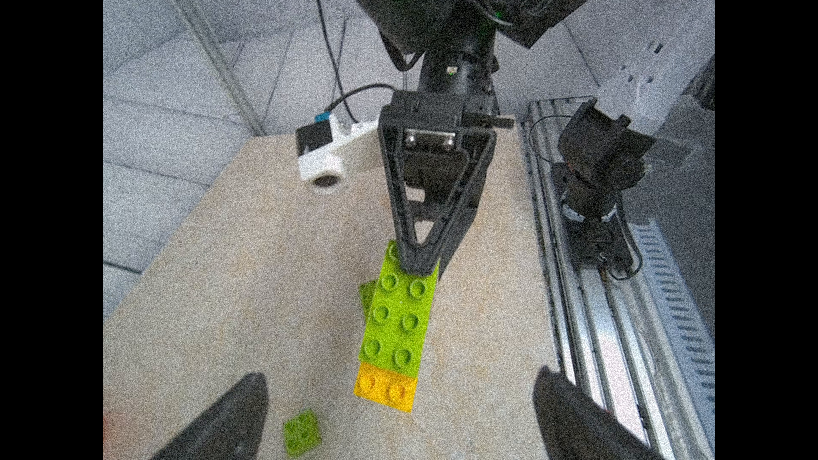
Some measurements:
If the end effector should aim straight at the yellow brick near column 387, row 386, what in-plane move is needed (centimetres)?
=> 0.4 cm to the left and 4.9 cm down.
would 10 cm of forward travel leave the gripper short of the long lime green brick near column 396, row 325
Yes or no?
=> No.
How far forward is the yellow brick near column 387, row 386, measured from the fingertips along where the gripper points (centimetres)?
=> 3.3 cm.
